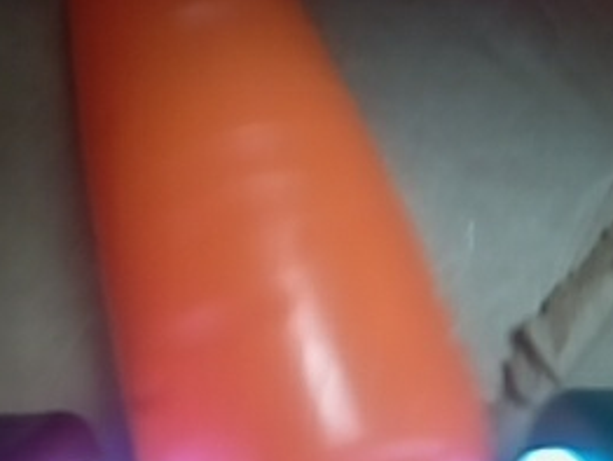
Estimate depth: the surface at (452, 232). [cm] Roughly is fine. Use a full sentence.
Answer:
The camera sees the surface at (452, 232) at a depth of 10 centimetres.
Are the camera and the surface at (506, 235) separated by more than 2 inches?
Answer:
Yes
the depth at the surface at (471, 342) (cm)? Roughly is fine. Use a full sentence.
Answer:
The range from the camera to the surface at (471, 342) is 10 centimetres.
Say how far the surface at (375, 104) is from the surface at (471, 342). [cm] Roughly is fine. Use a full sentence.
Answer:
A string stretched from the surface at (375, 104) to the surface at (471, 342) would measure 3 centimetres.
